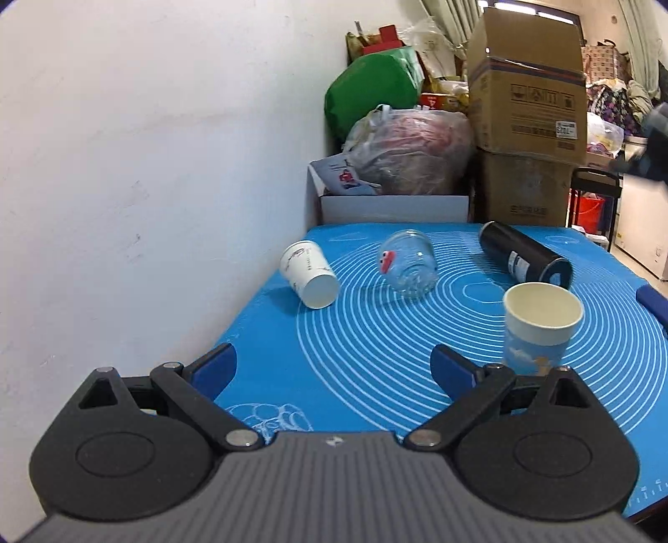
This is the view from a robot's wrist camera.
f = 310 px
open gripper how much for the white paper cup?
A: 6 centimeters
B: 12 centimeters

A

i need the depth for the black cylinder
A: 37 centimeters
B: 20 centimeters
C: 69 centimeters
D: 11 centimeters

A

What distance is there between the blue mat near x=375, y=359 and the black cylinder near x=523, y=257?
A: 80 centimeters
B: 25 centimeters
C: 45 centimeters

B

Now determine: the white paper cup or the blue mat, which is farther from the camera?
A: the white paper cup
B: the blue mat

A

